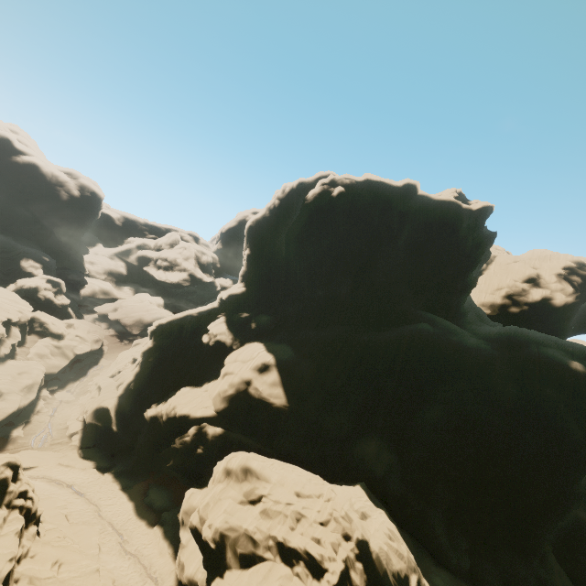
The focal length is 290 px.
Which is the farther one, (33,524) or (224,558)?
(224,558)

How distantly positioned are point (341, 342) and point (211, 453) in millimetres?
18790

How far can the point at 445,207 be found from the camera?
40.6 meters

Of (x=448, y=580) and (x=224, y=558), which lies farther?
(x=448, y=580)

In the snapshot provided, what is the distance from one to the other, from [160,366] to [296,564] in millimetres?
27946

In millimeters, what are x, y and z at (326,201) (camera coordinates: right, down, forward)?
(4263, -11621, 37375)

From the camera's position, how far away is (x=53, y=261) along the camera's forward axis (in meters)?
63.9

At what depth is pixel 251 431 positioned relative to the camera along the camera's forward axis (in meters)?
31.1

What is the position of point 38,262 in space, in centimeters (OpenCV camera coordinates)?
(-5312, -641, 6125)

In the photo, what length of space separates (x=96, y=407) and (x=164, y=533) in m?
19.3

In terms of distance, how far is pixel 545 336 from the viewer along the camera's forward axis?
32.5 m

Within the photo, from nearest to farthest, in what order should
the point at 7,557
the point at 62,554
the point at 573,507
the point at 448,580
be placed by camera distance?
1. the point at 7,557
2. the point at 62,554
3. the point at 448,580
4. the point at 573,507

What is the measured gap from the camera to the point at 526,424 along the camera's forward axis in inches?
992

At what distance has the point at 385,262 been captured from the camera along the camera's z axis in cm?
3938

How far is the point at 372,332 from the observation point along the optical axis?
37219 mm

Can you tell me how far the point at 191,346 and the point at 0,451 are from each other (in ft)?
73.9

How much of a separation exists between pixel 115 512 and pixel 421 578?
91.2 ft

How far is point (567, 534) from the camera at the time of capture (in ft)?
85.7

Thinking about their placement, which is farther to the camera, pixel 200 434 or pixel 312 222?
pixel 312 222

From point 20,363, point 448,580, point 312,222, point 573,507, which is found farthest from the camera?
point 20,363

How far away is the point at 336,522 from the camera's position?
1858cm

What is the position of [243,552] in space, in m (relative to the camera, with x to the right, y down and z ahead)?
(-3.03, 15.74, 17.77)

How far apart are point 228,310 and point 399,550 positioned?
102ft
